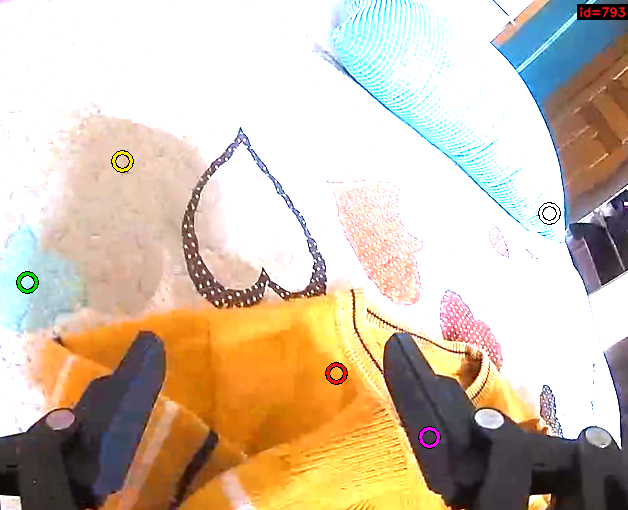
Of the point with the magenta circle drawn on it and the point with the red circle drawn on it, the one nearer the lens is the point with the magenta circle drawn on it.
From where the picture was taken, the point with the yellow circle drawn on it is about twenty centimetres away.
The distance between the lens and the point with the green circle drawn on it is fourteen centimetres.
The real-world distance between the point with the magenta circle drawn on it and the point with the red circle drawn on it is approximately thirteen centimetres.
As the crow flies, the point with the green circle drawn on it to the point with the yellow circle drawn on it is nine centimetres.
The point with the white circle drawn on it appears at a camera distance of forty-nine centimetres.
